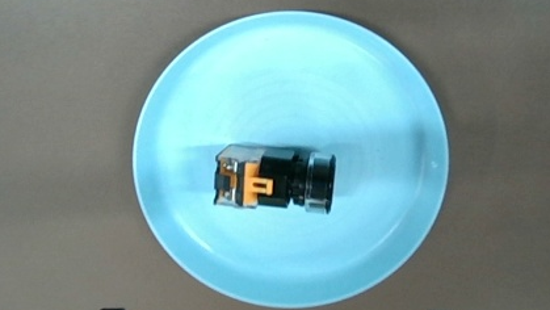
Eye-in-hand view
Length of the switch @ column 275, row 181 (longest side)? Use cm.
6.6
